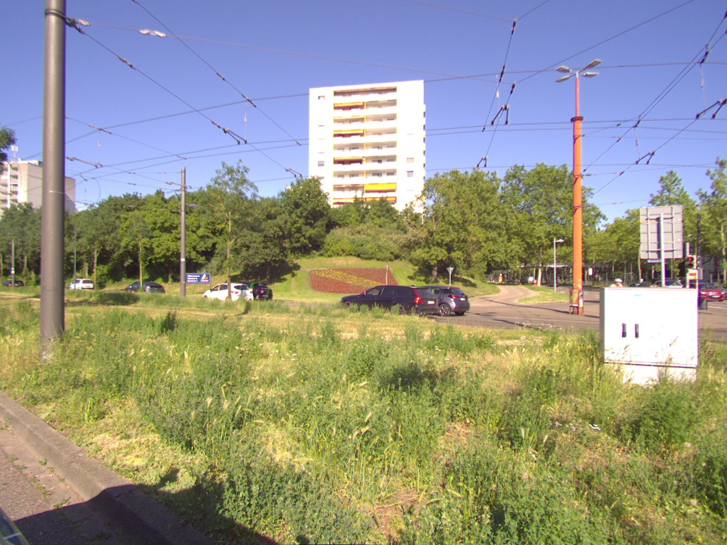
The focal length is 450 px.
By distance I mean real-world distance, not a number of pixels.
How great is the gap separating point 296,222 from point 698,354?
4674 centimetres

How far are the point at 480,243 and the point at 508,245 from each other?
2677 cm

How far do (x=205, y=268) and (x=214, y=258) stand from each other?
1.71 metres

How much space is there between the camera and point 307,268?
51548 millimetres

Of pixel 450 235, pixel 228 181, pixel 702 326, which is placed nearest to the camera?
pixel 702 326

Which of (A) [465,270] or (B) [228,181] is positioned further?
(A) [465,270]

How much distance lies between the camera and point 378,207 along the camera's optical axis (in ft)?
214

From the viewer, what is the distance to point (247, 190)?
2393 cm

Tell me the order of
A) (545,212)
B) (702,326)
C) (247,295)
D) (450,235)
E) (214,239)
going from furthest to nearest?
1. (545,212)
2. (214,239)
3. (450,235)
4. (247,295)
5. (702,326)

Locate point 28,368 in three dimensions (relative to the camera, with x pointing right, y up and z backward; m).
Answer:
(-4.78, -1.33, -6.19)

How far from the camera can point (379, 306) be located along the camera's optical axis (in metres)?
18.0

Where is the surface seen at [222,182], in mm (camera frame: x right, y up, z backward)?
(-8212, 5109, -25972)

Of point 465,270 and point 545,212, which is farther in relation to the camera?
point 545,212

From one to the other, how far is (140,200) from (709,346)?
68667 mm

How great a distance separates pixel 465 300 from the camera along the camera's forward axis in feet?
69.6

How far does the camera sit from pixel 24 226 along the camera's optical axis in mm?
49923

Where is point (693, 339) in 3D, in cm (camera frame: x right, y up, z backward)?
(454, -89, -656)

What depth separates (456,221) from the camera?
44.5 metres

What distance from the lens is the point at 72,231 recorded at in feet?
145

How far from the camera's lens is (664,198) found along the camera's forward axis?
55851 mm

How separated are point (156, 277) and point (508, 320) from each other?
51129 millimetres

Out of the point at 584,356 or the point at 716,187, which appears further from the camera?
the point at 716,187

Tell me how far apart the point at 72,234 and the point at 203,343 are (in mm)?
45223
